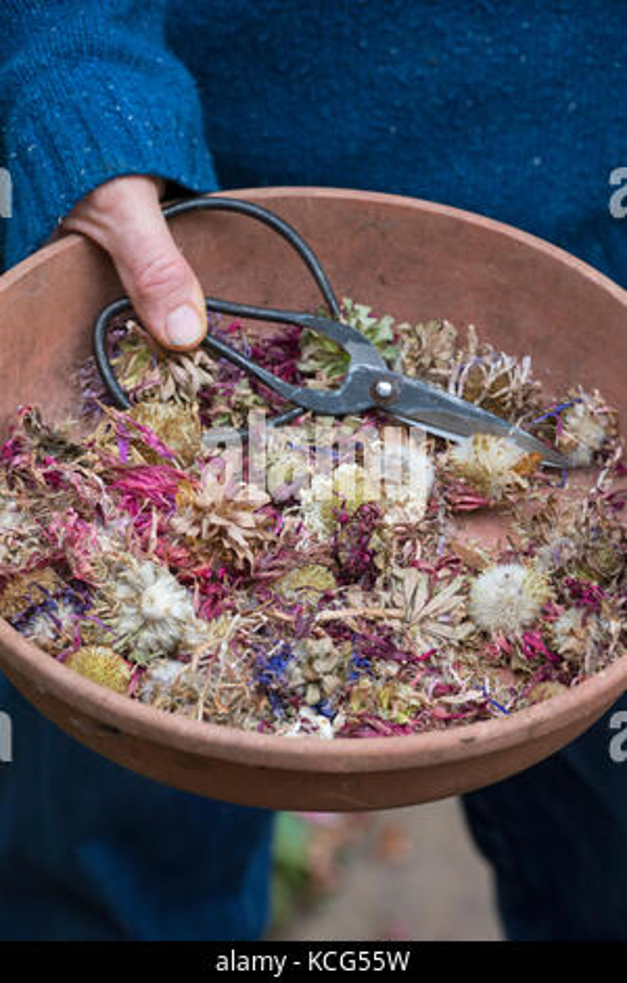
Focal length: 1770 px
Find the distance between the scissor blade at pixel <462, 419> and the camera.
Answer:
approx. 61.7 cm
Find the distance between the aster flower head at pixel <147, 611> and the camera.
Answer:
approx. 55.0 cm
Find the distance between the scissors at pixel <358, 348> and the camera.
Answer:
approx. 62.6 cm
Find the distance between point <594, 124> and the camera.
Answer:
approx. 67.2 cm
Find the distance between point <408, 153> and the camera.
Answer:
approx. 69.0 cm
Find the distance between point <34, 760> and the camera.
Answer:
approx. 79.7 cm
